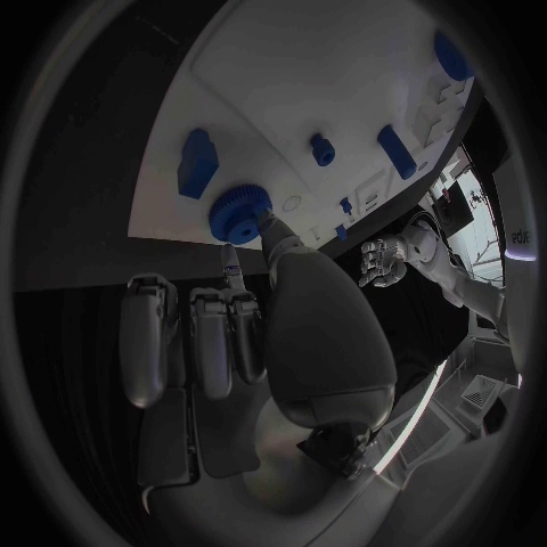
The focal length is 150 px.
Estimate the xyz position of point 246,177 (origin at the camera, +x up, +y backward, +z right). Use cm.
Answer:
(5.9, -11.0, -1.7)

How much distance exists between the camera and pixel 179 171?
0.066m

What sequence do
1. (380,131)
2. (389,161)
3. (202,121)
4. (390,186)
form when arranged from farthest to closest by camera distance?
1. (390,186)
2. (389,161)
3. (380,131)
4. (202,121)

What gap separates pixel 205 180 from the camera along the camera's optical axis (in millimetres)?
65

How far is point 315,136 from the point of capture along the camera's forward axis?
0.080 metres

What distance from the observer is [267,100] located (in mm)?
55

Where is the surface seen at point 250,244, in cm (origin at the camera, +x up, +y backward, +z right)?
(3.1, -21.4, -2.7)

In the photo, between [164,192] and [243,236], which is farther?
[243,236]

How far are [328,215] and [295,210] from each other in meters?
0.087

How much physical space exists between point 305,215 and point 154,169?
0.183 meters

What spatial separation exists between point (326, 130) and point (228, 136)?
61 mm

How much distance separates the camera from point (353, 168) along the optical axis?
0.399ft

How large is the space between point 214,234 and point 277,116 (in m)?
0.094

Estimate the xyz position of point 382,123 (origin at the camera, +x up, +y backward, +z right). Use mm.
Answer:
(93, -78, 88)

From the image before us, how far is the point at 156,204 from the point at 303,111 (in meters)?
0.107

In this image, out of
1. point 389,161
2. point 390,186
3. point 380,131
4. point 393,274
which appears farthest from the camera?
point 393,274

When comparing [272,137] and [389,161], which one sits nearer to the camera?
[272,137]

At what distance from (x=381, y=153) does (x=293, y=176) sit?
0.300 ft

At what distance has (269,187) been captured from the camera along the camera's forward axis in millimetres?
130

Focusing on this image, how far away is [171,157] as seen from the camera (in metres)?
0.069

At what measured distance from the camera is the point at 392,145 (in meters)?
0.081

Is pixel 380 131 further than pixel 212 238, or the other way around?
pixel 212 238

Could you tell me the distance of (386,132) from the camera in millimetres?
82
